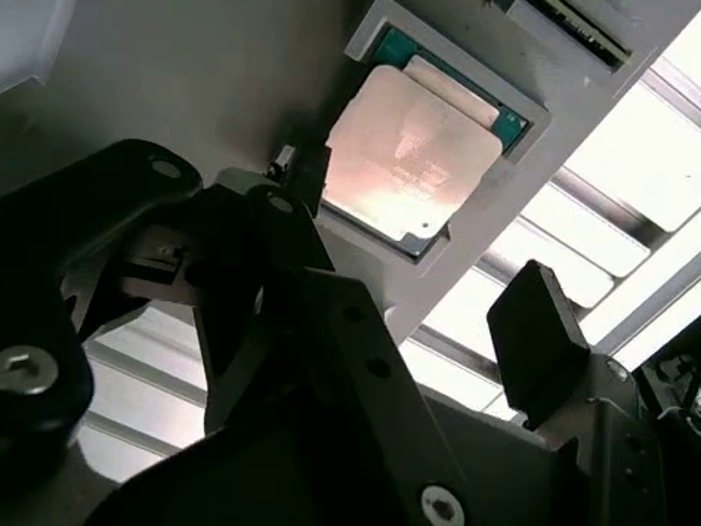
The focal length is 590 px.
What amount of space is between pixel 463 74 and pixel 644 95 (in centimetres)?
6.0

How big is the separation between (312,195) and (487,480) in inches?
2.88

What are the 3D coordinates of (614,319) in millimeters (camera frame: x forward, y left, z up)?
(217, -100, -22)

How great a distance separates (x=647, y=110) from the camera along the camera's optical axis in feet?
0.57

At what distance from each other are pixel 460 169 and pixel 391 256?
3.6 cm

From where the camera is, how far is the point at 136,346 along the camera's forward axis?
0.24 m

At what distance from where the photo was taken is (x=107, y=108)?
0.580 feet

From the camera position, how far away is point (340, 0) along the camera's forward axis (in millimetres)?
156

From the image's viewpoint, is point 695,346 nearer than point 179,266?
No

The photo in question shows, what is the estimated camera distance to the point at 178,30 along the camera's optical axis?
16.3cm

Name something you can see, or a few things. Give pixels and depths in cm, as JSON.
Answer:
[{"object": "cpu", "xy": [410, 155], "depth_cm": 16.3}]

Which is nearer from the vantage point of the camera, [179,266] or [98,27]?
[179,266]

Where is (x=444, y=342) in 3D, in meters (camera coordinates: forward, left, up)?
(0.229, -0.037, -0.031)

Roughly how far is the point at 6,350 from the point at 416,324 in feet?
0.54

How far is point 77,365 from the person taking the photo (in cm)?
6.6

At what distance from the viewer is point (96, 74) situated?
0.562 feet

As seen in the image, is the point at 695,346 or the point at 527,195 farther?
the point at 695,346

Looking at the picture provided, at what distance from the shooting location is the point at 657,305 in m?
0.21
